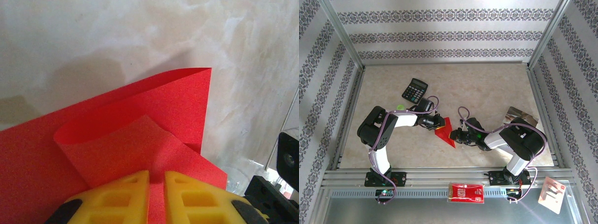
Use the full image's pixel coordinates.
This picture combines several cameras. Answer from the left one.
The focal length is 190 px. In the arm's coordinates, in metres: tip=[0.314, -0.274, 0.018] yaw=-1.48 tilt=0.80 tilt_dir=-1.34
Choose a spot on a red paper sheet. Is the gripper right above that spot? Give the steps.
Red paper sheet: at (148, 103)
Where the gripper would land: (155, 180)
Offset right in the image ≈ -0.005 m
Offset up in the image ≈ 0.041 m
Image right, in the arm's axes = (cos(yaw), sin(yaw)) = (cos(-1.48), sin(-1.48)) = (0.091, -0.996)
Image up, in the arm's axes = (-sin(yaw), cos(yaw)) = (0.996, 0.091)
Move = offset right · image right + offset up · image up = -0.005 · (0.091, -0.996) + 0.041 · (0.996, 0.091) = (0.040, 0.009) m
New position = tip + move = (0.314, -0.274) + (0.040, 0.009) = (0.354, -0.265) m
Length of the move = √(0.040² + 0.009²) = 0.041 m
Lined up (within 0.02 m)? 0.041 ≥ 0.02, so no
